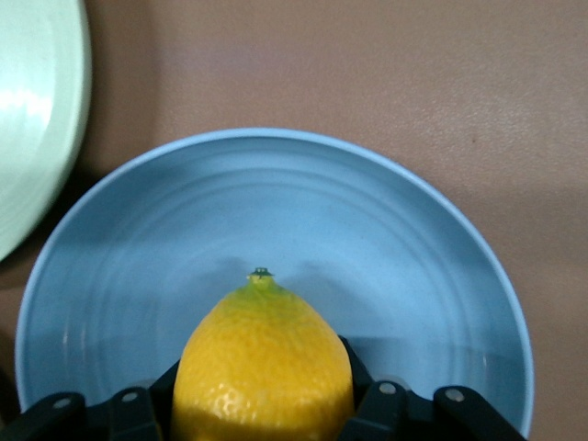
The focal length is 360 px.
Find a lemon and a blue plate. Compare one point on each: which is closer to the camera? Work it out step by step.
Lemon: pixel (264, 369), depth ≈ 9.8 cm
Blue plate: pixel (352, 231), depth ≈ 14.2 cm
Depths: 9.8 < 14.2
Closer to the camera: lemon
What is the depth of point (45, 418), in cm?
9.8
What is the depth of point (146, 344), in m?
0.157
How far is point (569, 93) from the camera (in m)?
0.137
